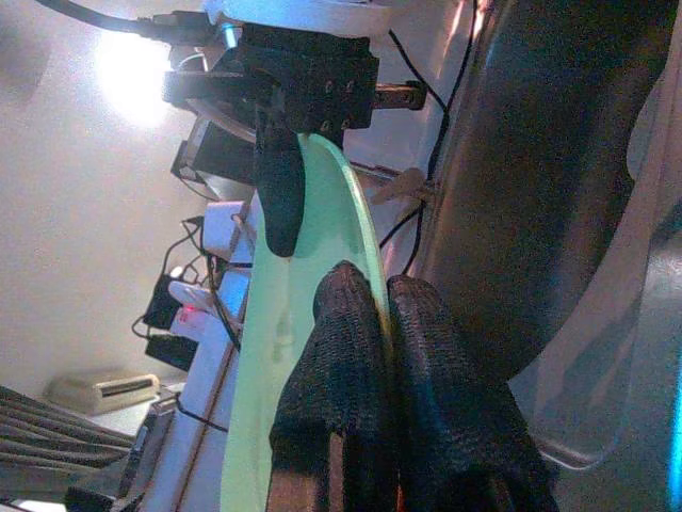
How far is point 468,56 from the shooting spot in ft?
2.056

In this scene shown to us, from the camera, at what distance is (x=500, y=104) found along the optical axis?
0.523 m

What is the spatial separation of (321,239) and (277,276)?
57mm

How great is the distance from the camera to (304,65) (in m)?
0.166

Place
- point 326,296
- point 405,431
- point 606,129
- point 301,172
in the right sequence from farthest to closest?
point 606,129
point 301,172
point 326,296
point 405,431

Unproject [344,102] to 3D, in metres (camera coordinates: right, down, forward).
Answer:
(0.001, -0.065, 0.183)

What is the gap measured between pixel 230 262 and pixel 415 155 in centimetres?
30.1

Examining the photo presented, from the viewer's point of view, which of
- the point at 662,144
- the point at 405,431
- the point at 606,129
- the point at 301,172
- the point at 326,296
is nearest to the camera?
the point at 405,431

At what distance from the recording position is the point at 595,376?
0.435ft

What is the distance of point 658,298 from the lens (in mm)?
115

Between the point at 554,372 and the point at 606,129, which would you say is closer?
the point at 554,372

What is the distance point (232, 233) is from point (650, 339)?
0.502 meters

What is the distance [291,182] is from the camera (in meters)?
0.194

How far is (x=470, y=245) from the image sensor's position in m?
0.495

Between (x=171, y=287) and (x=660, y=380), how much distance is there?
554 mm

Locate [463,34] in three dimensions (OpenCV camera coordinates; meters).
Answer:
(0.183, -0.336, 0.650)

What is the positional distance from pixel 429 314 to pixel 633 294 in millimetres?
87

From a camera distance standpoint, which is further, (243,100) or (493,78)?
(493,78)

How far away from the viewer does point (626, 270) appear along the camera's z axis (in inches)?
5.24

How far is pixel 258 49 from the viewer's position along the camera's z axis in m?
0.169

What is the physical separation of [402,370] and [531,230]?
47.6 cm

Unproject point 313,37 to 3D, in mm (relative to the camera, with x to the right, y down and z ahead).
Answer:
(-11, -83, 163)

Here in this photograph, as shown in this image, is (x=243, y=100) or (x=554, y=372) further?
(x=243, y=100)
